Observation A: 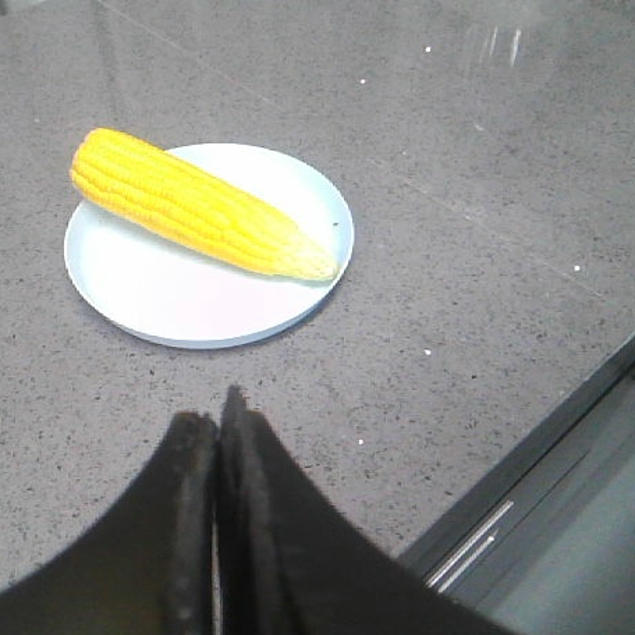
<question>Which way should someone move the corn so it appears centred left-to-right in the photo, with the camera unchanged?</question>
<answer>Right.</answer>
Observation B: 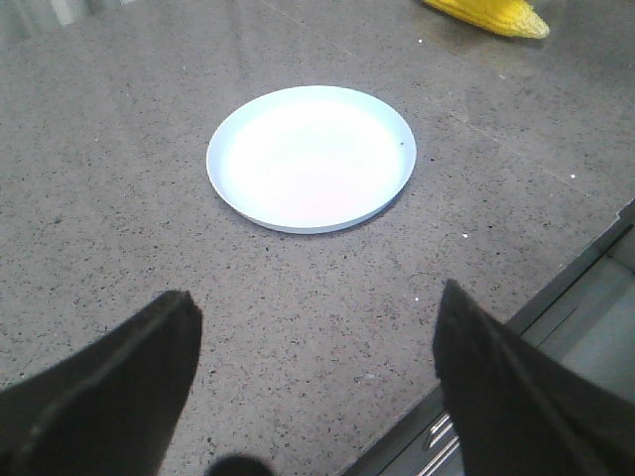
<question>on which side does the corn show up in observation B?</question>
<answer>Right.</answer>
